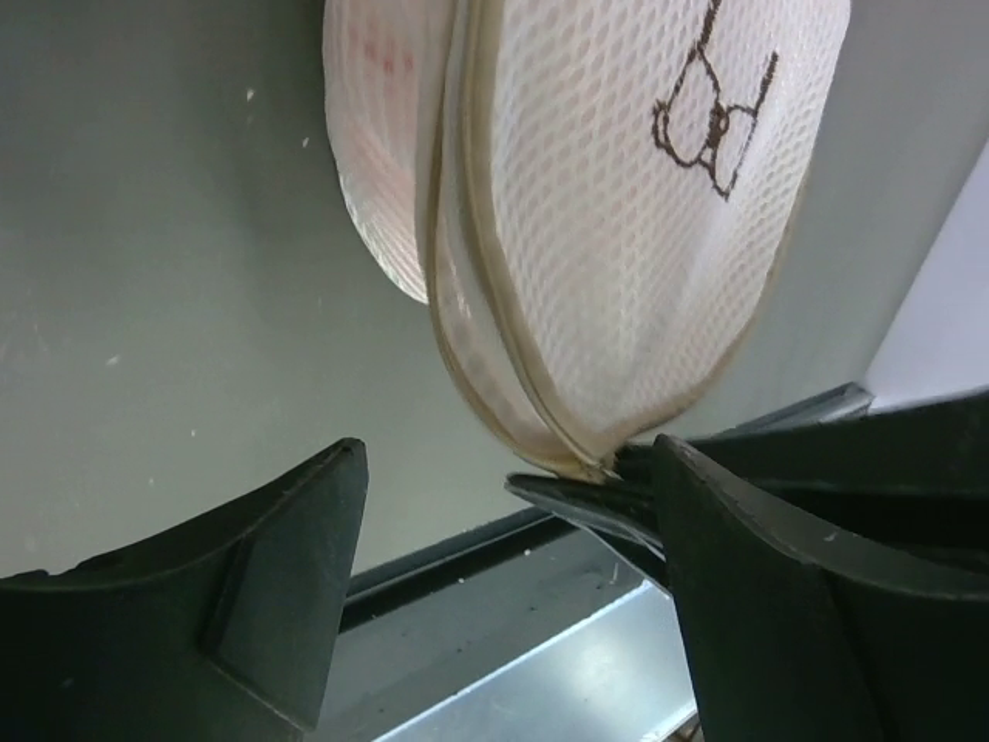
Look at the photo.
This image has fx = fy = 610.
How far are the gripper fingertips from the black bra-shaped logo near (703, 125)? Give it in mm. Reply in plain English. From the end effector fingertips to the black bra-shaped logo near (703, 125) it is 91 mm.
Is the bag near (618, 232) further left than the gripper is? nope
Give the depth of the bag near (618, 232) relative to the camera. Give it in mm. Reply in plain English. The bag near (618, 232) is at a depth of 138 mm.
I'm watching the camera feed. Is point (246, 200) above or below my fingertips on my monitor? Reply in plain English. Point (246, 200) appears above the fingertips in the picture.
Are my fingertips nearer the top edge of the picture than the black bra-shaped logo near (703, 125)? Nope.
